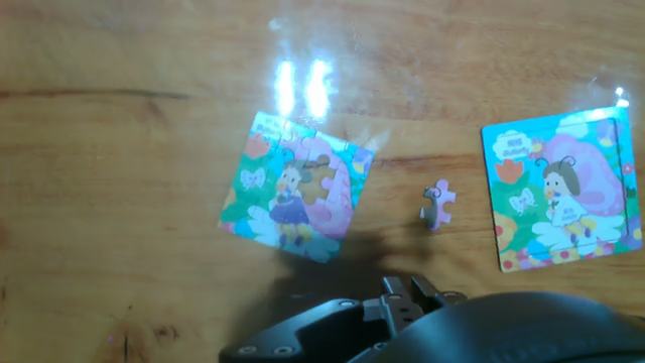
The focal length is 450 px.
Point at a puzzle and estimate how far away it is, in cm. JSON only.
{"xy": [303, 169], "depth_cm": 44.1}
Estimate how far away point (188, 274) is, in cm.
44.4
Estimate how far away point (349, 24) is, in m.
0.439
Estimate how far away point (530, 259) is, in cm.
46.0
